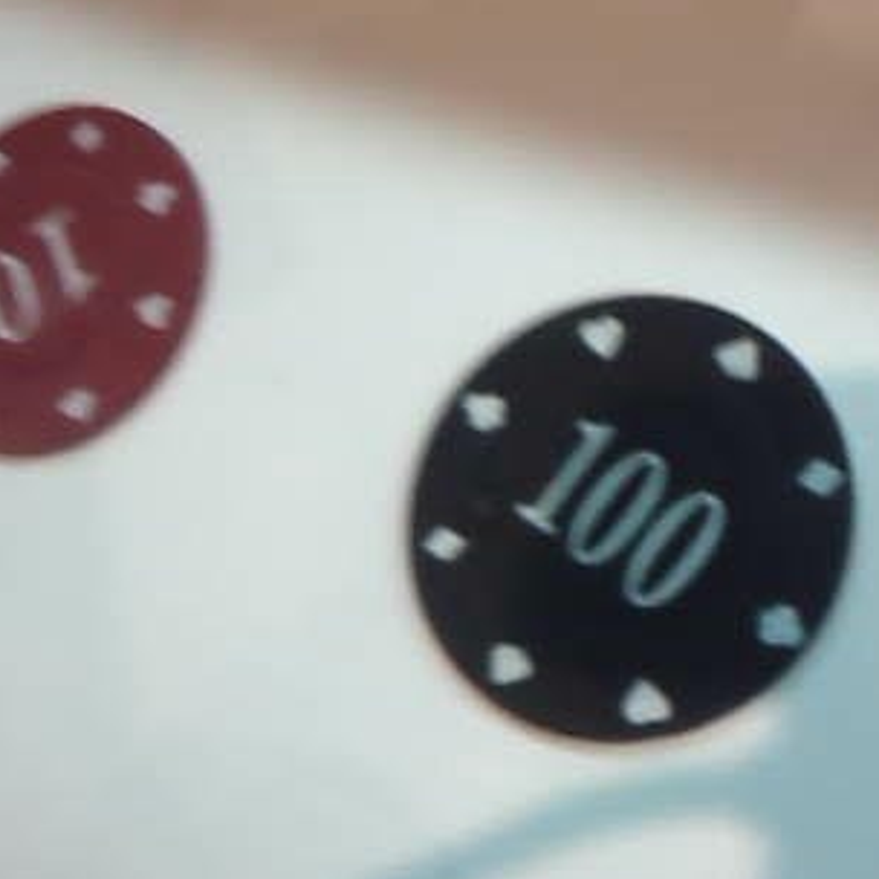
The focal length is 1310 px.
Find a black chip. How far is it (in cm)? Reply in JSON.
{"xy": [634, 504], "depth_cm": 11.2}
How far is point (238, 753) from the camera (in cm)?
12.1
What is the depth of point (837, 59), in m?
0.115
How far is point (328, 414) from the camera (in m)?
0.125
